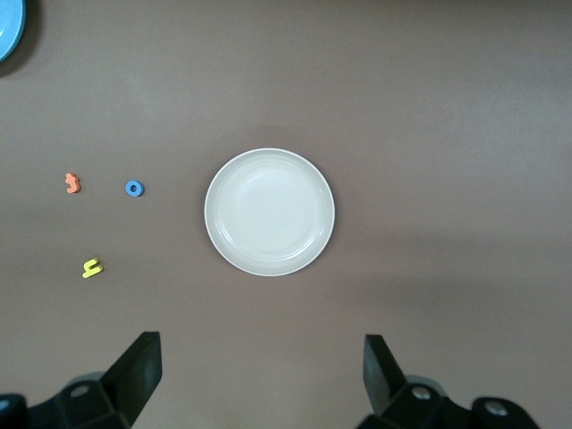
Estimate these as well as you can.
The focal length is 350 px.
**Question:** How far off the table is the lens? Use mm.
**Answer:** 543

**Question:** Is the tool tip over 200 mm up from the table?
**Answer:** yes

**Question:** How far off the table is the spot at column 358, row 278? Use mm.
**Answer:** 0

